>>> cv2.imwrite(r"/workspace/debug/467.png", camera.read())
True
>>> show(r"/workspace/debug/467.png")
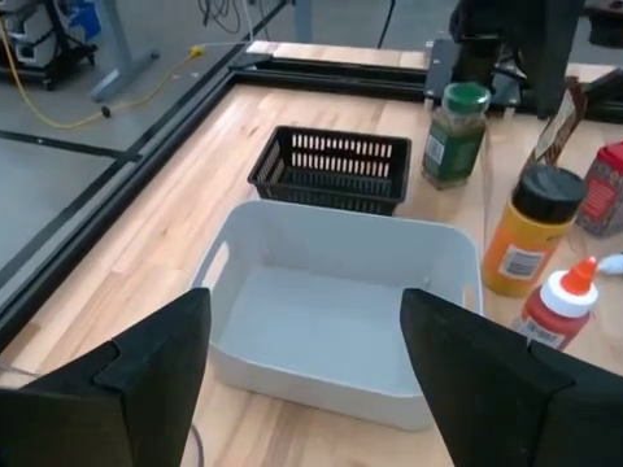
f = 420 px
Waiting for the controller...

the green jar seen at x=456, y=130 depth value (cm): 43.0
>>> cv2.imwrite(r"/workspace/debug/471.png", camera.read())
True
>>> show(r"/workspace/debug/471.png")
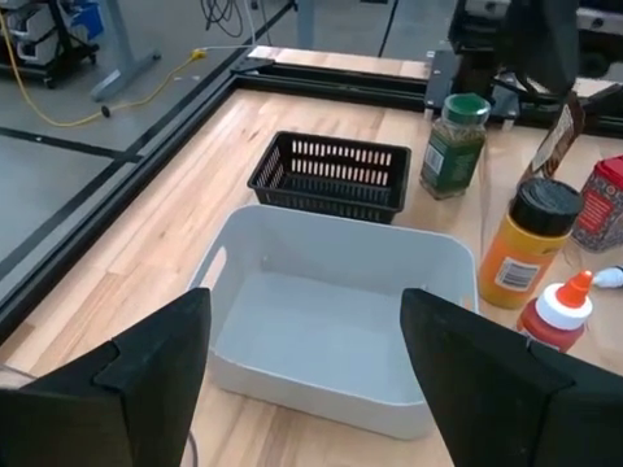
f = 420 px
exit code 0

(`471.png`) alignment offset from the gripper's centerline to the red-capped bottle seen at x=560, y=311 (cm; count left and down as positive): [-17.0, 7.7]
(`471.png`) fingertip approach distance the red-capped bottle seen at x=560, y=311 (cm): 13.2
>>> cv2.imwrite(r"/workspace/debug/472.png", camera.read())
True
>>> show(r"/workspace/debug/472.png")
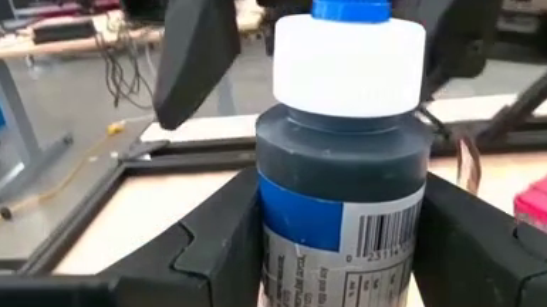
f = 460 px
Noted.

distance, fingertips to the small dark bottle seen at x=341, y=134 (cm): 3.0
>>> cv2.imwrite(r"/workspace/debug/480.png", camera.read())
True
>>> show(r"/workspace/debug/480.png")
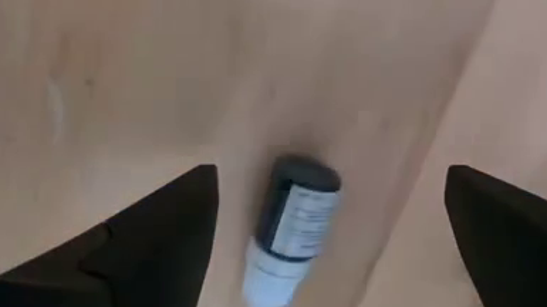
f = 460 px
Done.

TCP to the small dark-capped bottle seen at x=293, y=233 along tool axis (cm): 0.9
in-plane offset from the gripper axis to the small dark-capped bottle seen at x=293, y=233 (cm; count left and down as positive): [1.0, 1.9]
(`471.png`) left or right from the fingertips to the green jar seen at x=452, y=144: right
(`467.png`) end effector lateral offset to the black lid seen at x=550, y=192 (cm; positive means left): -19.0
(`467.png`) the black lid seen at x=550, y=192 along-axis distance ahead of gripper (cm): 19.5
